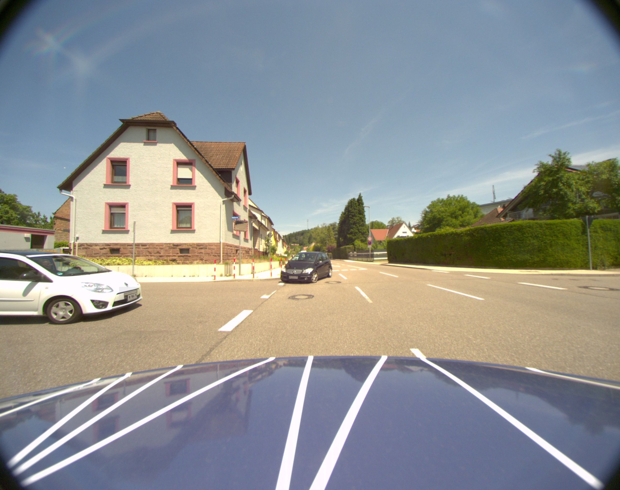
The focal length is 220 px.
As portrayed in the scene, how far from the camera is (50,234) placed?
17140 mm

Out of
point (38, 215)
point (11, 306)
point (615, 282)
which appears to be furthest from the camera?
point (38, 215)

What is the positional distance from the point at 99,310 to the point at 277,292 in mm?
5286

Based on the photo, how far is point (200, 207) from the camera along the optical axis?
1367 centimetres

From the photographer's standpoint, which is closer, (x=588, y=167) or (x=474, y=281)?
(x=474, y=281)

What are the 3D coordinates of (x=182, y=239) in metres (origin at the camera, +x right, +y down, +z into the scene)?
(-8.04, -0.49, 13.55)

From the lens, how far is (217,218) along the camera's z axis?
1371cm

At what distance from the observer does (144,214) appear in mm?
13437

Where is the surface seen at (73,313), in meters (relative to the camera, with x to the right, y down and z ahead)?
(-4.73, 1.31, 4.34)

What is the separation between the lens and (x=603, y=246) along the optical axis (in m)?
12.8

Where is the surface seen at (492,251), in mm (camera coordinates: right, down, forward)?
(11749, 273, 14109)

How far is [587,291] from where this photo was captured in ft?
24.1

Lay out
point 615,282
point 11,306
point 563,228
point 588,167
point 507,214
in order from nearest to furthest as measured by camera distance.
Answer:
point 11,306 < point 615,282 < point 563,228 < point 588,167 < point 507,214

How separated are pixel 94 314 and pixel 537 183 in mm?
27023

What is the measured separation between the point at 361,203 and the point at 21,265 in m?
48.0

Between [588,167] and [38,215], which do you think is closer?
[588,167]

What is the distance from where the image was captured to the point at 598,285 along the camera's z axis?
27.9 feet

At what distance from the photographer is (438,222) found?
58288mm

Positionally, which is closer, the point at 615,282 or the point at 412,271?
the point at 615,282

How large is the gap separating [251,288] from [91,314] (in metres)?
5.58

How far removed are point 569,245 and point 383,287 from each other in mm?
12703

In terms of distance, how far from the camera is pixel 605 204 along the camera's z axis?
1567 centimetres

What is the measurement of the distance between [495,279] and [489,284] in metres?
2.07
